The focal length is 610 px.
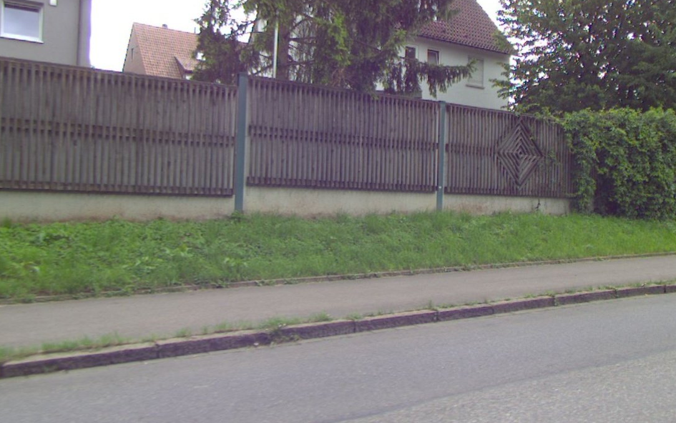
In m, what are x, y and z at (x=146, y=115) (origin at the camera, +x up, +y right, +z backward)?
(1.65, -3.42, -10.87)

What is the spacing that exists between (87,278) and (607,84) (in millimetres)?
20082

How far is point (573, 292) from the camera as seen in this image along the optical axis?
9.30 m

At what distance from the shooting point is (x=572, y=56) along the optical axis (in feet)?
74.5

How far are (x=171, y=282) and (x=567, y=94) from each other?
59.3 ft

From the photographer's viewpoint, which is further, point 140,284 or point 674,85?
point 674,85

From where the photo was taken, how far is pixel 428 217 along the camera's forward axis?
13207mm

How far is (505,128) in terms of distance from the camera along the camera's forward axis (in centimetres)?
1543

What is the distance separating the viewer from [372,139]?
43.8 ft

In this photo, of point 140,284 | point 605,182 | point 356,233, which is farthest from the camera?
point 605,182

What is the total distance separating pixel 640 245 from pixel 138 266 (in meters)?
11.4

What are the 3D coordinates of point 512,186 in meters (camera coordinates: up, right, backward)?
(0.62, 4.42, -15.59)

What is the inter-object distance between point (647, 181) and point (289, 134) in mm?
10823

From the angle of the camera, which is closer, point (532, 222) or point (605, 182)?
point (532, 222)

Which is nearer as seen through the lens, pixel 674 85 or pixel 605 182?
pixel 605 182

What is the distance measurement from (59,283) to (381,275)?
4.87 m

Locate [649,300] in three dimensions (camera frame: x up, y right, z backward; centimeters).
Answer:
(-125, 462, -922)

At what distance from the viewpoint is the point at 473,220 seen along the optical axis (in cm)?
1371

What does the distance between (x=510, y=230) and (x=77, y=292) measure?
351 inches

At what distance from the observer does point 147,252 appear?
30.4 feet

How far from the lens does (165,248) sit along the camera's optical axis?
9464 mm

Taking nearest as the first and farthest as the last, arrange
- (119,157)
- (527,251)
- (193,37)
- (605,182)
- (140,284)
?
(140,284), (119,157), (527,251), (193,37), (605,182)

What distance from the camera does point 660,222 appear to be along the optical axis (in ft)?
55.0
